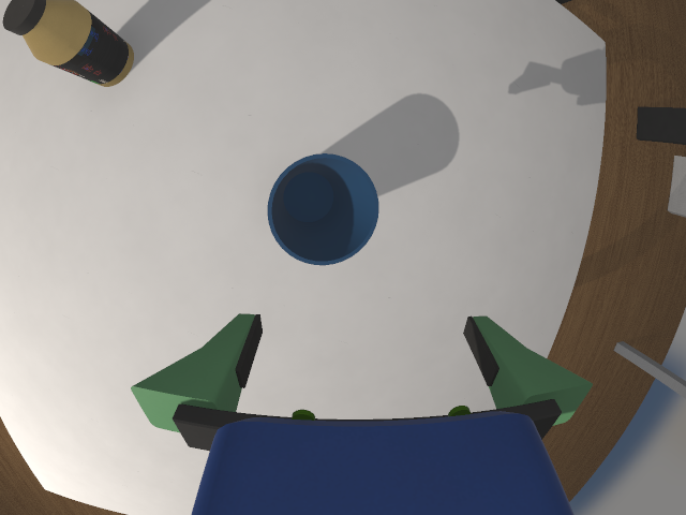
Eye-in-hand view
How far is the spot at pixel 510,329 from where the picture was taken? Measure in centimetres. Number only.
43
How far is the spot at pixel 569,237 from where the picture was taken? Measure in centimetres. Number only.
41
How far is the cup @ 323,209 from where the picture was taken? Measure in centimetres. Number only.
31
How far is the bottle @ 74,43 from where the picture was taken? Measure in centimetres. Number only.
13
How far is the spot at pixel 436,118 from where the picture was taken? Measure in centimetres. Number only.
31
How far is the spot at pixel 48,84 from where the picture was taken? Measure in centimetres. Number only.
20
